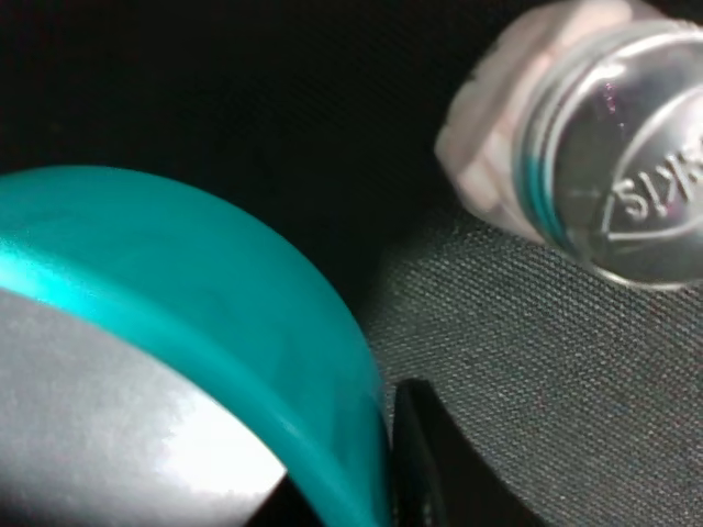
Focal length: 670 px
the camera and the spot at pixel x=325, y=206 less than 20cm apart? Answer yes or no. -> yes
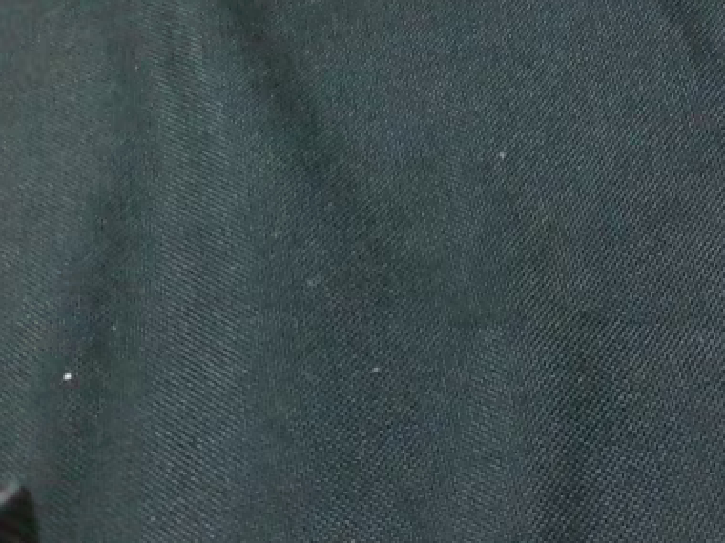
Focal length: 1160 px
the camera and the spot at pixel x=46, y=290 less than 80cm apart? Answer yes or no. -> yes
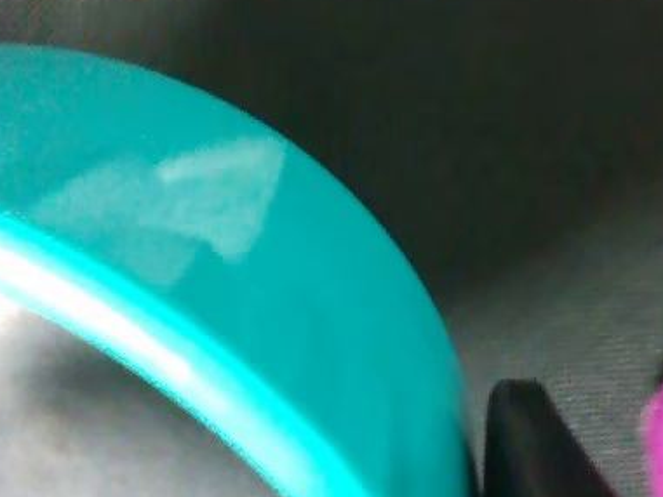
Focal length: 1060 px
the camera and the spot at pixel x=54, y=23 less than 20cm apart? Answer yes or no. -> no
